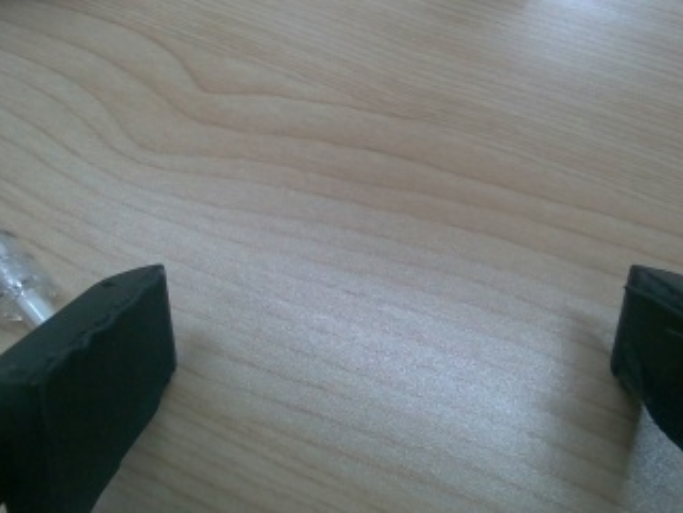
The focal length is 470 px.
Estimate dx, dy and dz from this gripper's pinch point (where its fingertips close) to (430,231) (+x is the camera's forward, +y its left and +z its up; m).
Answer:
(0.000, -0.010, 0.012)

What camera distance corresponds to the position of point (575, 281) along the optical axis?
0.11 meters

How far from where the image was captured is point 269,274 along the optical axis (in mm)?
108

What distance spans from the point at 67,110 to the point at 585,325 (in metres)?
0.15

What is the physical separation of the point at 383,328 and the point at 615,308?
0.175 ft

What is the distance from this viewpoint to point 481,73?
13.5 cm

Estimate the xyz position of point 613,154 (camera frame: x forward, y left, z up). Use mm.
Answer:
(121, -73, 27)

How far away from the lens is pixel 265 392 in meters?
0.10

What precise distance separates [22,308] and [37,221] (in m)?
0.03

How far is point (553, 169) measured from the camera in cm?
11.9

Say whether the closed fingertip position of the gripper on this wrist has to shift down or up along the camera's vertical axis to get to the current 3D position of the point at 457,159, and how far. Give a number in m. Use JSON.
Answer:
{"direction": "up", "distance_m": 0.032}

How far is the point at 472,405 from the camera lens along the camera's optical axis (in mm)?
95

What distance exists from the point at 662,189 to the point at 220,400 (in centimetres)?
11.9

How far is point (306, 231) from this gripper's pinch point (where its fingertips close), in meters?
0.02

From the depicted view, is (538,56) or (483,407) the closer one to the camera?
(483,407)

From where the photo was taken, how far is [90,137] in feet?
0.42

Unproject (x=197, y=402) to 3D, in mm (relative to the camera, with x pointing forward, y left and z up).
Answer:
(96, 30, -30)

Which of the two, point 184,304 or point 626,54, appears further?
point 626,54

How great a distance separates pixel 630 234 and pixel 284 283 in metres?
0.09

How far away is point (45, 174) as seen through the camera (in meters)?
0.12

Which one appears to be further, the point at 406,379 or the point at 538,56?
the point at 538,56

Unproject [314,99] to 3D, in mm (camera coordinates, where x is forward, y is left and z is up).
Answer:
(132, 8, 45)

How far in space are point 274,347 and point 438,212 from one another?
5.1cm

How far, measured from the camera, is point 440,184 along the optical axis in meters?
0.12

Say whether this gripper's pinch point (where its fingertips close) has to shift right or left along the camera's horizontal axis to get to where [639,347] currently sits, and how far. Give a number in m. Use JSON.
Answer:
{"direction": "right", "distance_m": 0.039}
